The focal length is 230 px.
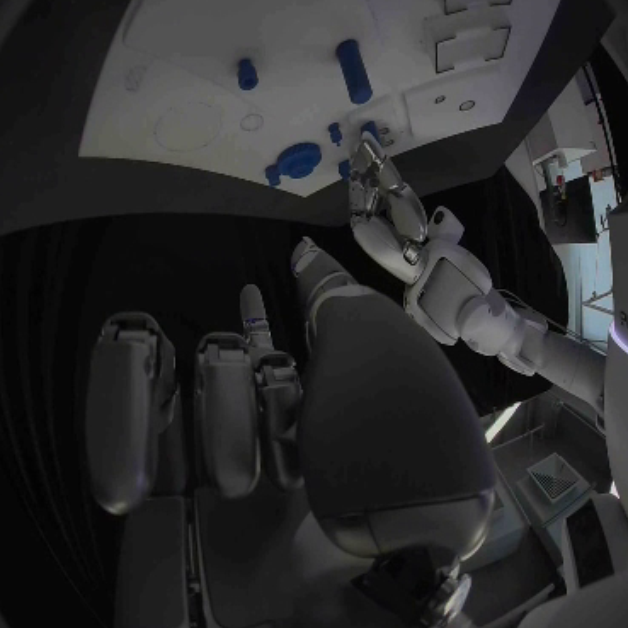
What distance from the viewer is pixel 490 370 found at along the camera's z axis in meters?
1.046

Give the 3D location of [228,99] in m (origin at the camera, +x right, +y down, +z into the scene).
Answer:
(-0.071, -0.146, 0.153)

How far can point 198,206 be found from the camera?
1.083 ft

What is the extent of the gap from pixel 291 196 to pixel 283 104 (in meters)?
0.259

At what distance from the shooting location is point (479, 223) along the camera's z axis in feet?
3.430

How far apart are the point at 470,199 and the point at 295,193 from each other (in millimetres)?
1136

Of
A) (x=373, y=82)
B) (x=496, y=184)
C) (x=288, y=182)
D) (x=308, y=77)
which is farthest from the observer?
(x=496, y=184)

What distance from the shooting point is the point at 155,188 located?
0.751 feet

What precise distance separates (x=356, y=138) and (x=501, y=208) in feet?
4.403

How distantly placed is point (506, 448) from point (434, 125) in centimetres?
291.6

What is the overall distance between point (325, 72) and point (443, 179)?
0.554 metres

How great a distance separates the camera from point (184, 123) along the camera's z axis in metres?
0.156

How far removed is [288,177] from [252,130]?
147mm

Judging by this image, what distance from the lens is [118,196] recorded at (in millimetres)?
201

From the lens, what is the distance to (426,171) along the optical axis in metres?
0.461

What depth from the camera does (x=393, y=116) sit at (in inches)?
9.06

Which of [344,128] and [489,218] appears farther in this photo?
[489,218]

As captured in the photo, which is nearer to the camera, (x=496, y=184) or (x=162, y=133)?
(x=162, y=133)

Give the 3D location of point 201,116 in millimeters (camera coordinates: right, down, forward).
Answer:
(-98, -141, 159)

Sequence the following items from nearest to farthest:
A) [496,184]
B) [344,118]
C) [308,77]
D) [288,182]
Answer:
[308,77] < [344,118] < [288,182] < [496,184]

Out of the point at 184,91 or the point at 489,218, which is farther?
the point at 489,218

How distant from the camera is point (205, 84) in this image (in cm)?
12.9

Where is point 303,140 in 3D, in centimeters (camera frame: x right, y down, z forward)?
(-1.2, -17.3, 25.4)
